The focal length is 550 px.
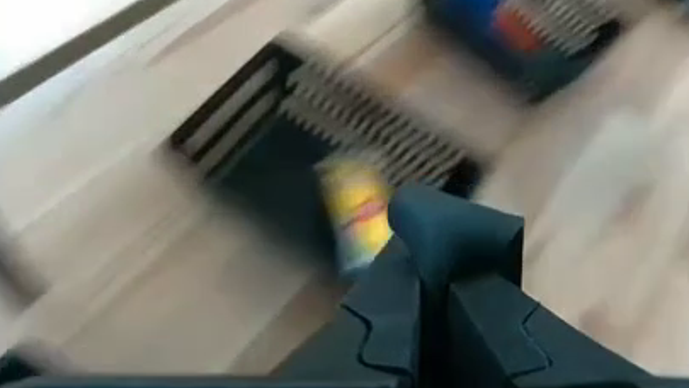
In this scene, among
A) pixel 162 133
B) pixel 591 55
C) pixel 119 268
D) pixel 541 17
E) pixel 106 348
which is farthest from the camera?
pixel 541 17

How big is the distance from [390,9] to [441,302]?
0.409 metres

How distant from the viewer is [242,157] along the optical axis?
1.162ft

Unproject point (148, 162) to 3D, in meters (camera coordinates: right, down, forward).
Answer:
(-0.121, -0.020, 0.344)

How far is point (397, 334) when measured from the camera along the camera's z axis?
2.65 inches

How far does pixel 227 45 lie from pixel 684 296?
368mm

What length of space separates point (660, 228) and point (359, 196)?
240 millimetres

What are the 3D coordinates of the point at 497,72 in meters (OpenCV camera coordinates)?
(0.119, -0.095, 0.421)

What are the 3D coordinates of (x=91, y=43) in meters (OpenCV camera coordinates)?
(-0.174, -0.104, 0.380)

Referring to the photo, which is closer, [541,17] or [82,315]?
[82,315]

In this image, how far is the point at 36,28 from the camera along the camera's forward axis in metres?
0.377

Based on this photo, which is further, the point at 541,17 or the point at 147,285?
the point at 541,17

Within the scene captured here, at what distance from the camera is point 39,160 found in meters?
0.331

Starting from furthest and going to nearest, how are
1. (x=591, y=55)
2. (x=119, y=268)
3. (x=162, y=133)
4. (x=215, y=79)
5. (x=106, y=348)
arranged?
(x=591, y=55), (x=215, y=79), (x=162, y=133), (x=119, y=268), (x=106, y=348)

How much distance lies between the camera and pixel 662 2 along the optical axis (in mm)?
544

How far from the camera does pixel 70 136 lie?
1.122ft

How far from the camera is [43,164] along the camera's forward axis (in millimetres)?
330

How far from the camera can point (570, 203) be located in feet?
1.287

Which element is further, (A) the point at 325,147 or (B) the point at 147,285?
(A) the point at 325,147

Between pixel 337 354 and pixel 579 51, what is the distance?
46.5cm

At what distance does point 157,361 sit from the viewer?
290 millimetres

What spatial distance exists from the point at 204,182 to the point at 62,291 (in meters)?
0.097
